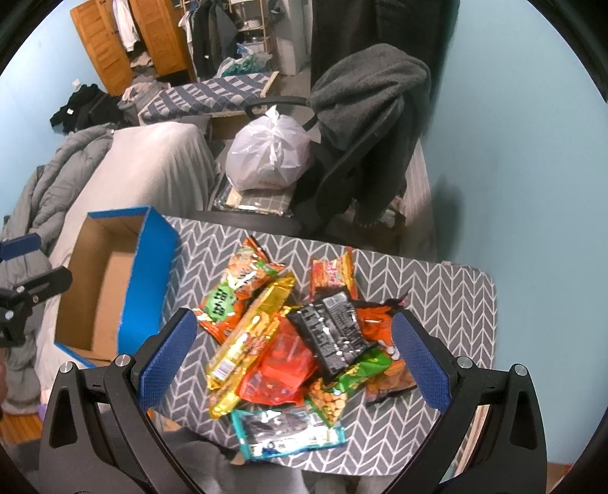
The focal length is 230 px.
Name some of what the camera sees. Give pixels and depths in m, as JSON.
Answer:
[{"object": "office chair", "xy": [365, 125], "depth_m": 0.369}, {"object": "long yellow packet", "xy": [251, 334], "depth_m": 0.320}, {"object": "chevron-cloth table", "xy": [448, 300], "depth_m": 0.342}, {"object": "white plastic bag", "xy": [270, 152], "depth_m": 0.635}, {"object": "red pouch", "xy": [285, 372], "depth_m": 0.276}, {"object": "orange-green bag", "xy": [236, 289], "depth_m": 0.337}]

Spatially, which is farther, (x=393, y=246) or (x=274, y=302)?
(x=393, y=246)

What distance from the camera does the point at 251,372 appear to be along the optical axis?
294mm

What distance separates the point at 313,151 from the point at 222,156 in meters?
0.968

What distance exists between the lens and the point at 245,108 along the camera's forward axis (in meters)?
0.785

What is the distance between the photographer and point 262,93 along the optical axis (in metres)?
1.234

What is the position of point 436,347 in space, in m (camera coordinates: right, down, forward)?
(0.055, 0.039, 0.072)

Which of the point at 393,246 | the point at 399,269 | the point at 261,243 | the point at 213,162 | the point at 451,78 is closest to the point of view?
the point at 399,269

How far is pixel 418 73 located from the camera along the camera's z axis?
0.284 m

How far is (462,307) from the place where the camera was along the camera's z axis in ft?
1.090

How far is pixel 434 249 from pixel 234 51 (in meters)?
2.066

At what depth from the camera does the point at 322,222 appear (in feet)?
2.262

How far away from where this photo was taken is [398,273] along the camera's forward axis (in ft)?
1.228

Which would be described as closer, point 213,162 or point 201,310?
point 201,310

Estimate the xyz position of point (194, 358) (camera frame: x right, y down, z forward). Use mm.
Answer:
(-170, 192, 340)

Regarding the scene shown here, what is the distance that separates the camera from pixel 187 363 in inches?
13.24

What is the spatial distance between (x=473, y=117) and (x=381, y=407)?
0.697 metres

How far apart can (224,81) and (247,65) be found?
24.8cm
